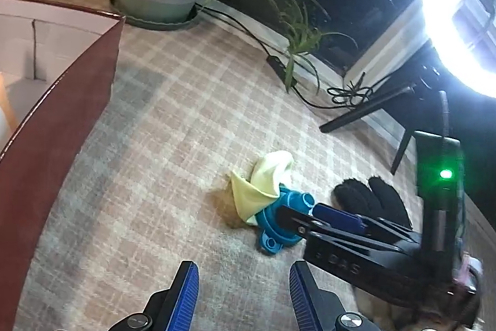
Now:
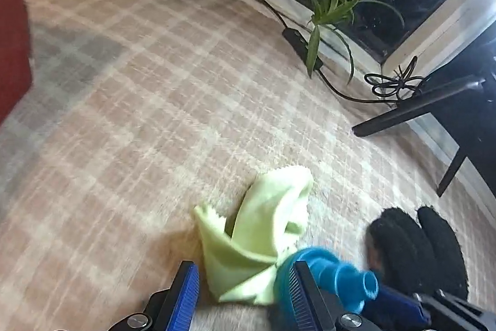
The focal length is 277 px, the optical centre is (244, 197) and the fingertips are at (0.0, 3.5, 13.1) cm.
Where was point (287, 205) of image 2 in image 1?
[279, 173]
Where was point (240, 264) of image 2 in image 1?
[258, 199]
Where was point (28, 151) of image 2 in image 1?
[119, 143]
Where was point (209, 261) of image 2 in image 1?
[239, 200]
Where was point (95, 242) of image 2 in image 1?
[173, 193]
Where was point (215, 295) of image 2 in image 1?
[243, 220]
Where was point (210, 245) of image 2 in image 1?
[240, 189]
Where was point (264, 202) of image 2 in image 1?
[266, 170]
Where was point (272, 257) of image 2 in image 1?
[275, 195]
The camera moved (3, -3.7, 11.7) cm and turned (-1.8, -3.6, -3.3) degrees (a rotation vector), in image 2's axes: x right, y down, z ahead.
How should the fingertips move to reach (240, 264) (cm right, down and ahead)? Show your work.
In image 1: (258, 199)
Lens distortion: small
Without the rotation = (258, 199) rotated by (1.8, 3.6, 3.3) degrees = (276, 192)
Parallax in y = 192 − 264 = -72 px
Pixels from centre = 192 − 197 = -5 px
Depth = (focal length × move down − pixels from centre × move ahead) / parallax = (277 × (-3.7) − (-5) × 11.7) / (-72) = (-1024.9 − (-58.5)) / (-72) = -966.4 / (-72) = 13.4 cm
Right of the camera = (x − centre x) × depth / focal length = (240 − 244) × 13.4 / 277 = -0.2 cm
Down from the camera = (y − centre y) × depth / focal length = (264 − 197) × 13.4 / 277 = 3.2 cm
From the fingertips = (right, down, depth) − fingertips = (-0.2, 3.2, 13.4) − (0.0, 3.5, 13.1) = (-0.2, -0.3, 0.3) cm
If I closed now, would that point be between the fingertips? yes
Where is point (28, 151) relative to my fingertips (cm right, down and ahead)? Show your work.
In image 1: (119, 143)
Lens distortion: too large to triangulate
Estimated depth ≈ 12.6 cm
Right of the camera ≈ -12.9 cm
Down from the camera ≈ -2.7 cm
From the fingertips = (right, down, depth) − fingertips = (-12.9, -2.7, 12.6) − (0.0, 3.5, 13.1) = (-12.9, -6.2, -0.5) cm
If I closed now, would that point be between the fingertips? no
